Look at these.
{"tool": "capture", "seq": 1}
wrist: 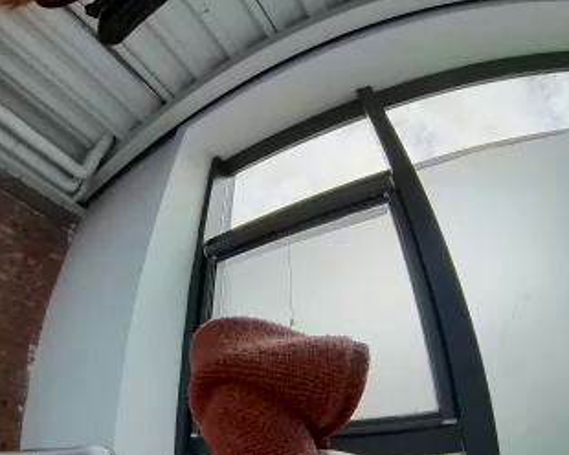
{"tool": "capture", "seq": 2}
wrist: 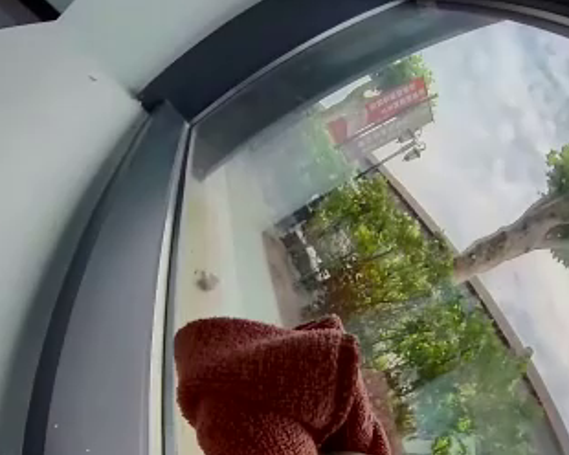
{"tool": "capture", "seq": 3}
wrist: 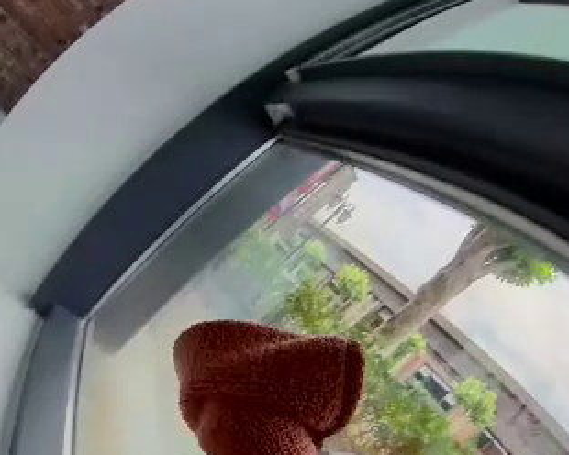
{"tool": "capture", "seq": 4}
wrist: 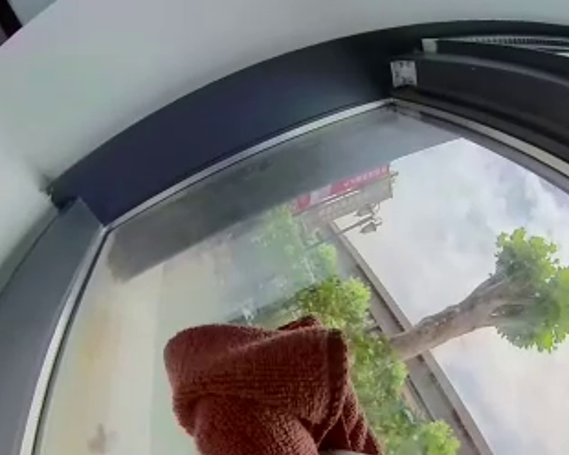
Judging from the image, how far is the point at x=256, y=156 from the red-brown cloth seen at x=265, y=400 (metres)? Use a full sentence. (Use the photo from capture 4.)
Between the point at x=256, y=156 and the red-brown cloth seen at x=265, y=400, the distance is 0.45 m.
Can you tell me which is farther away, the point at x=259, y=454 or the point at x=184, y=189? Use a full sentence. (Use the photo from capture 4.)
As for the point at x=259, y=454 and the point at x=184, y=189, the farther away is the point at x=184, y=189.
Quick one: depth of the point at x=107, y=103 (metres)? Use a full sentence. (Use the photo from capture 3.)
The point at x=107, y=103 sits 0.45 m from the camera.
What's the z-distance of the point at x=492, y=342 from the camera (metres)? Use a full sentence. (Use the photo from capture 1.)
The depth of the point at x=492, y=342 is 0.60 m.
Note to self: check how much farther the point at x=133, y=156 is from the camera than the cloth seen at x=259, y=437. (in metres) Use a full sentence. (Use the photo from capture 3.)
The front-to-back separation from the cloth seen at x=259, y=437 back to the point at x=133, y=156 is 0.43 m.
